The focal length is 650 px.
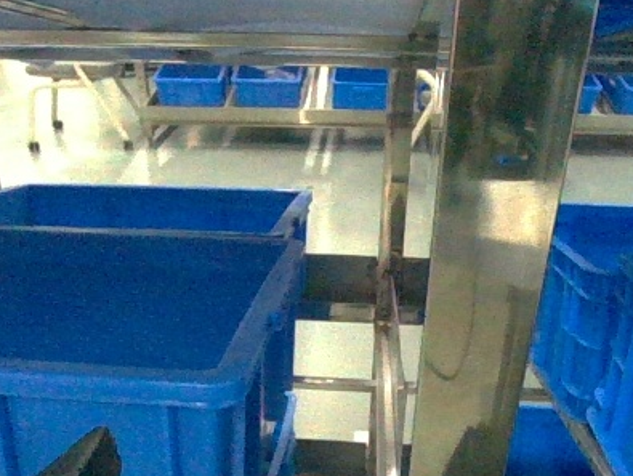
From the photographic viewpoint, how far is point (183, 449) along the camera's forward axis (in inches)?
14.16

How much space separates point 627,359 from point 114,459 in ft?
1.679

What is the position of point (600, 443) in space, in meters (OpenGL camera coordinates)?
(0.257, -0.186, -0.562)

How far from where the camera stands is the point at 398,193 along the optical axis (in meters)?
0.987

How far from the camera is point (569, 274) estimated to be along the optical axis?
0.662 m

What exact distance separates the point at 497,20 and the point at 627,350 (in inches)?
17.35

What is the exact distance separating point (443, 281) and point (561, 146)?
5.6cm

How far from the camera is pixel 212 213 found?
40.50 inches

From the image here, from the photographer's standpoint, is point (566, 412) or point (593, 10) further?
point (566, 412)

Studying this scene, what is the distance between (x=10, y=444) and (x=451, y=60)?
31.9 cm

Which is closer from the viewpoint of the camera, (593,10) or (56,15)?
(593,10)

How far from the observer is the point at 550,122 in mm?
190

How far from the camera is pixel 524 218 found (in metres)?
0.203

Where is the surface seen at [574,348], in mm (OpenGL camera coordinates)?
(263, -113, -645)

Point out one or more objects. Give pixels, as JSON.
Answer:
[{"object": "steel post", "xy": [487, 290]}, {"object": "blue crate", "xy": [47, 372]}]

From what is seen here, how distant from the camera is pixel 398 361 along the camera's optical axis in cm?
74.7

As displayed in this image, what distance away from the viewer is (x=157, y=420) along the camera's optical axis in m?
0.349
